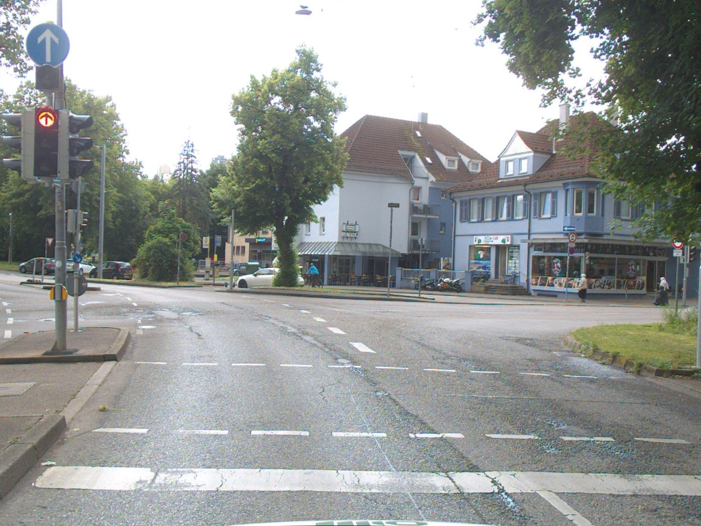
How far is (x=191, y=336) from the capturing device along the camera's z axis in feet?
45.7

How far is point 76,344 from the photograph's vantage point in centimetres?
1136

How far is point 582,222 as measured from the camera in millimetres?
43979

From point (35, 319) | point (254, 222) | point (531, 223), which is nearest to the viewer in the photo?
point (35, 319)

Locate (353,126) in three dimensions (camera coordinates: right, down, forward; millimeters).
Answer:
(247, -11824, 64140)

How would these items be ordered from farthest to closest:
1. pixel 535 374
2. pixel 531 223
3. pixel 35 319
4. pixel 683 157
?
pixel 531 223
pixel 35 319
pixel 683 157
pixel 535 374

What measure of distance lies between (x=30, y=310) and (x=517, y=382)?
15.1m

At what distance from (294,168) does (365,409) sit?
1222 inches

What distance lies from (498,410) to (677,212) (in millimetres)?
8950

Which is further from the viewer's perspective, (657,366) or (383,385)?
(657,366)

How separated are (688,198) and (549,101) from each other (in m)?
5.34

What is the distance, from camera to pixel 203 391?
26.5 ft

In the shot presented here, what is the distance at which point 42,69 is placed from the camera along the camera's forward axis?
926cm

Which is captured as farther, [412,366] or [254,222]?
[254,222]

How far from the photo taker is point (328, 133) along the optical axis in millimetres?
34228

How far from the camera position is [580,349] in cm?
1414

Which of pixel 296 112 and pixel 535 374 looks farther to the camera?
pixel 296 112

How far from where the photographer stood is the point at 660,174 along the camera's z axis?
586 inches

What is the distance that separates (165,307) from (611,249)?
105 ft

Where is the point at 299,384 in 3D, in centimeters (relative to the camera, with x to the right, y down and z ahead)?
(-63, 142, 871)

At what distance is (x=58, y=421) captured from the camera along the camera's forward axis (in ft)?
19.4

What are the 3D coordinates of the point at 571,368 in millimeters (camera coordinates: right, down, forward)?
(3595, 1626, 11579)

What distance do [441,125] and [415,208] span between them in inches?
494
